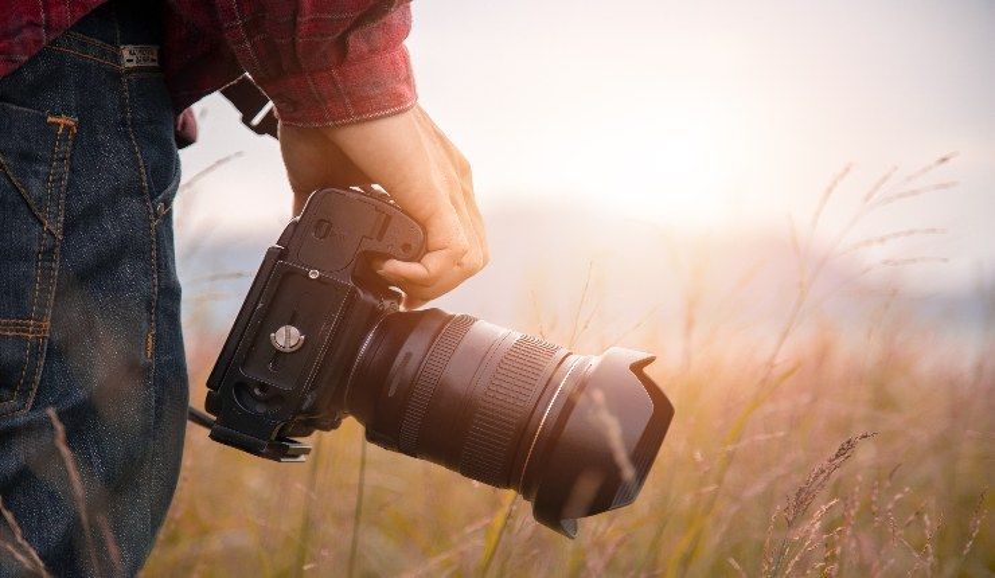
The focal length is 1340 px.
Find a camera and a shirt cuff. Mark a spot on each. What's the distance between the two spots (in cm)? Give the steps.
Camera: pixel (424, 373), depth ≈ 71.5 cm
Shirt cuff: pixel (344, 92), depth ≈ 61.8 cm
Gap in the image plane ≈ 13.9 cm
Depth gap = 71.5 - 61.8 = 9.7 cm
Straight-line distance = √(gap in the image plane² + depth gap²) = √(13.9² + 9.7²) = 16.9 cm
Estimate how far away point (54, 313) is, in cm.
56.3
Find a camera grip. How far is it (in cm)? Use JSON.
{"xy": [352, 231], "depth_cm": 68.9}
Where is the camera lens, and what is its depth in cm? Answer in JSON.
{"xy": [511, 411], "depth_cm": 70.5}
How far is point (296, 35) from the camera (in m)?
0.60
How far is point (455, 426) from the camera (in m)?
0.71
